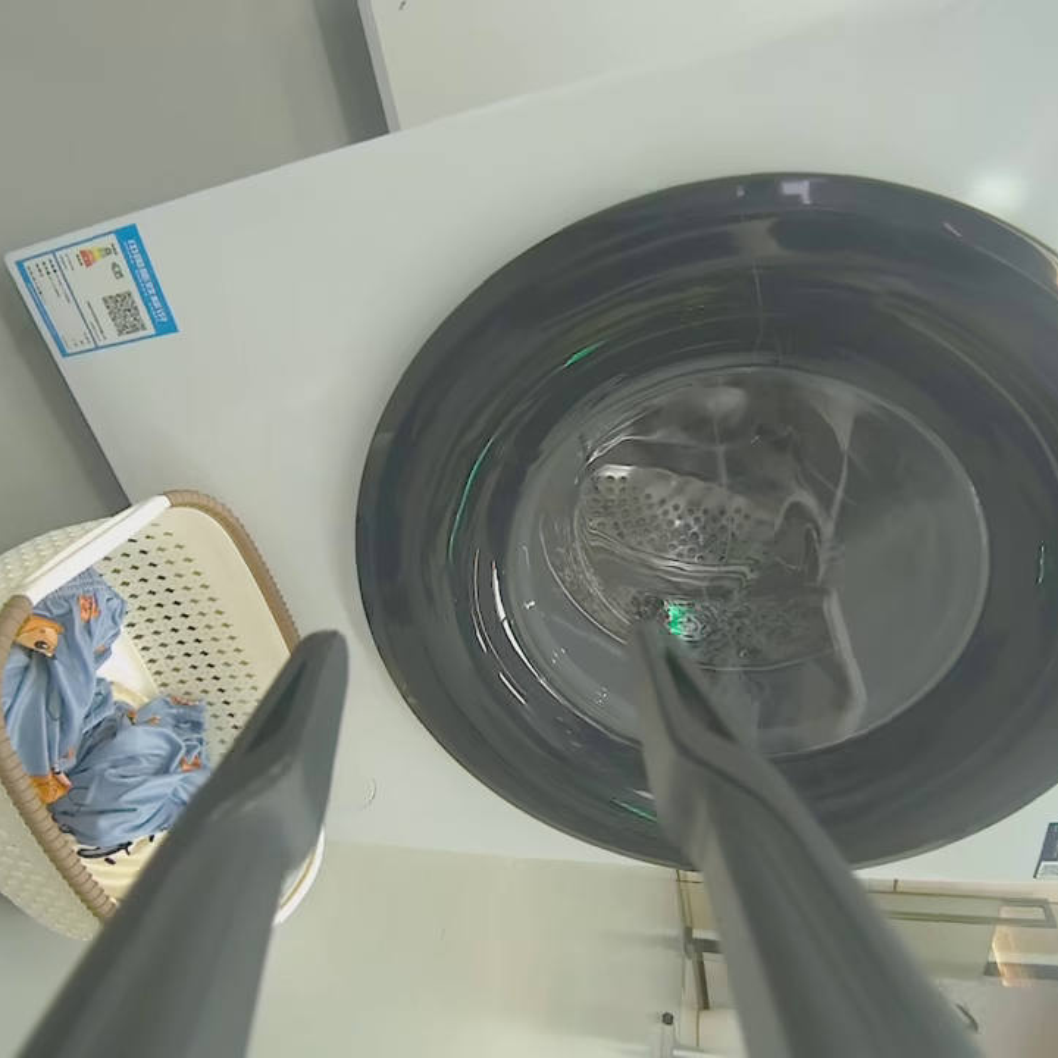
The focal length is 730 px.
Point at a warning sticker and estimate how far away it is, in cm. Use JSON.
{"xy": [93, 288], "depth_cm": 48.0}
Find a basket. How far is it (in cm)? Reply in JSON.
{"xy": [210, 637], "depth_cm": 58.4}
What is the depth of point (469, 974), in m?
1.240
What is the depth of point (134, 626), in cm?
57.6
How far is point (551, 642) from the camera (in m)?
0.581
